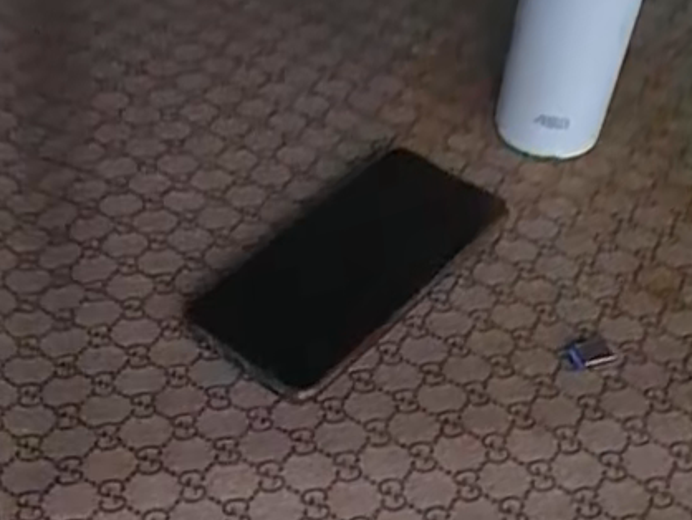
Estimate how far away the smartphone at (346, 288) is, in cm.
47.5
